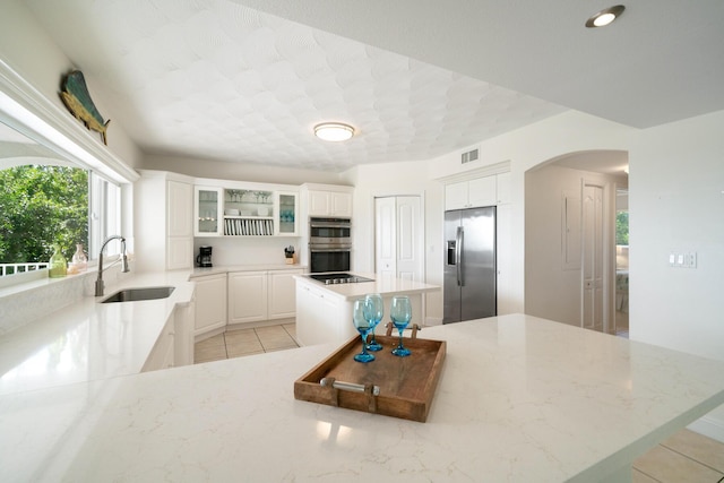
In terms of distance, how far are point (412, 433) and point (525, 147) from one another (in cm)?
360

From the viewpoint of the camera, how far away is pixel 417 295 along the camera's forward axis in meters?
2.89

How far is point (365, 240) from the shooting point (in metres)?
5.24

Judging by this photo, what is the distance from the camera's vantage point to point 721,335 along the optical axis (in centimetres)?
219

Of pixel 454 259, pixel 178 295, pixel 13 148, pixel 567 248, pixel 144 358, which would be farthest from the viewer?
pixel 454 259

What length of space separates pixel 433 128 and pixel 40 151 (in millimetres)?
3387

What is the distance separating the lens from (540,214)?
146 inches

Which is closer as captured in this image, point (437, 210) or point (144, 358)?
point (144, 358)

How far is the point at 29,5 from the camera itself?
5.50 feet

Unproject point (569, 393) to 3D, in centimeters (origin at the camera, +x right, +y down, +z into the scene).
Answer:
(60, 44, 89)

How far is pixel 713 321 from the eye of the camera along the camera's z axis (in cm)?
223

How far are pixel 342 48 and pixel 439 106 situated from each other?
4.18 feet

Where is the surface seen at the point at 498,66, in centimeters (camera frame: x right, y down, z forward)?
(70, -91, 159)

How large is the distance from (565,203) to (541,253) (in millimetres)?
798

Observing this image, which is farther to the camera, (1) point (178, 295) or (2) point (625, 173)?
(2) point (625, 173)

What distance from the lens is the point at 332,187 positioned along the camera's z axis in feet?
17.1

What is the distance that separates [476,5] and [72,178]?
10.4 ft

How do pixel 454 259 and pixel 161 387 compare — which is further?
pixel 454 259

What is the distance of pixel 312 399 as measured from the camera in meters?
0.81

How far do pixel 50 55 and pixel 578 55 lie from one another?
3.04 meters

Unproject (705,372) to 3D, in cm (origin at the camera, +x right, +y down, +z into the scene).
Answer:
(118, 45, 106)

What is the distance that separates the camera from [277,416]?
75 centimetres

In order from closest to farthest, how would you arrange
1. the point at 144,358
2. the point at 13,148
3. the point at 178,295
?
the point at 144,358
the point at 13,148
the point at 178,295
